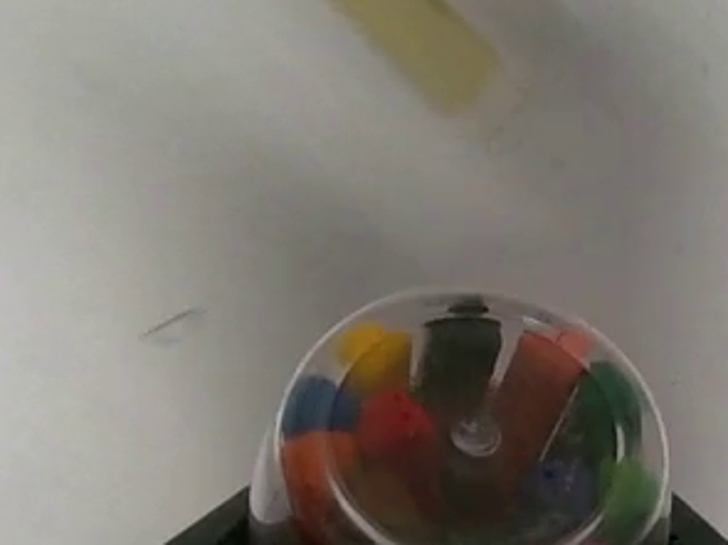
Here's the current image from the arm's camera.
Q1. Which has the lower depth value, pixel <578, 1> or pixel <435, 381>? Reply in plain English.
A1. Measured from the camera, the closer of pixel <578, 1> and pixel <435, 381> is pixel <435, 381>.

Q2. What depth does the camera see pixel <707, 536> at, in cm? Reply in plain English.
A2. From the lens, pixel <707, 536> is about 11.0 cm away.

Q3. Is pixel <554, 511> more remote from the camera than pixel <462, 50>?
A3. No.

